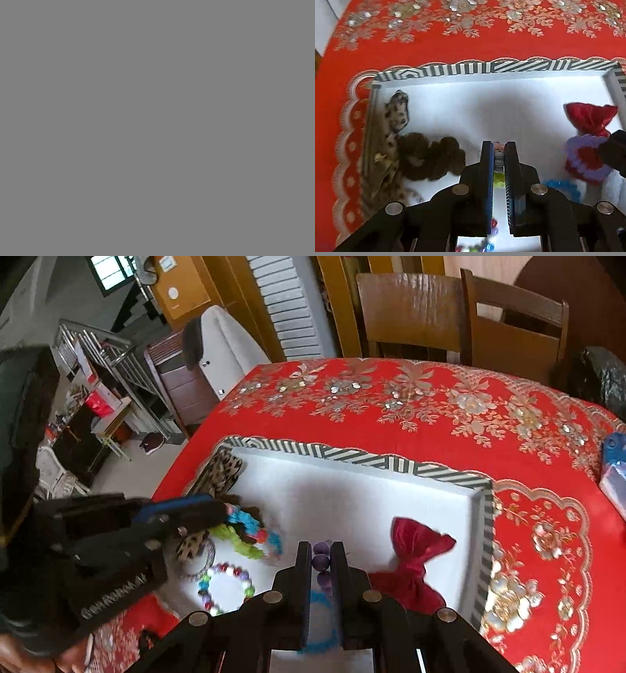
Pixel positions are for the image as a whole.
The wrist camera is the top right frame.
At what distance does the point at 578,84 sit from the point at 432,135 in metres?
0.20

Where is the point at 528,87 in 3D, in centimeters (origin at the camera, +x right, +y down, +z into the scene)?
(7.4, -4.9, 26.3)

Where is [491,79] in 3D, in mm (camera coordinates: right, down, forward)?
(25, -59, 265)

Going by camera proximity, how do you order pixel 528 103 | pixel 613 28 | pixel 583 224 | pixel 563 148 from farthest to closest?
pixel 613 28, pixel 528 103, pixel 563 148, pixel 583 224

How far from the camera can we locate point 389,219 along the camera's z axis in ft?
0.22

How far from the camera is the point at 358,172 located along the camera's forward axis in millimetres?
235

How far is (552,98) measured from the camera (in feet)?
0.84

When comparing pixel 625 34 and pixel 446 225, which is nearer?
pixel 446 225

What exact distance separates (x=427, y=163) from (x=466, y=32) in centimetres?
20.7

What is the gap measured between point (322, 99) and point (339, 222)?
181mm

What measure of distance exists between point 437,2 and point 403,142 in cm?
26.7

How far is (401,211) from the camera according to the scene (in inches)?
2.83

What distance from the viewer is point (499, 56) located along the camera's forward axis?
0.950 feet

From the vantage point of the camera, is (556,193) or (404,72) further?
(404,72)

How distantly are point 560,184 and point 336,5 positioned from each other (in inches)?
29.47

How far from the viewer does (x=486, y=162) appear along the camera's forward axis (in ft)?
0.34

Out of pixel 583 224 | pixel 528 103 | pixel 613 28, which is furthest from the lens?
pixel 613 28

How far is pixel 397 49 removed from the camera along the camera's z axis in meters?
0.30

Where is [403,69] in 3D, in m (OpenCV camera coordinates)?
(-0.081, -0.065, 0.241)

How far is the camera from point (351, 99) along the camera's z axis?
0.895 ft

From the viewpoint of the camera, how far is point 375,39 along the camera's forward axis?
313mm

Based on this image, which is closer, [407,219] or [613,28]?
[407,219]

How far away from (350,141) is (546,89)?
0.27 meters
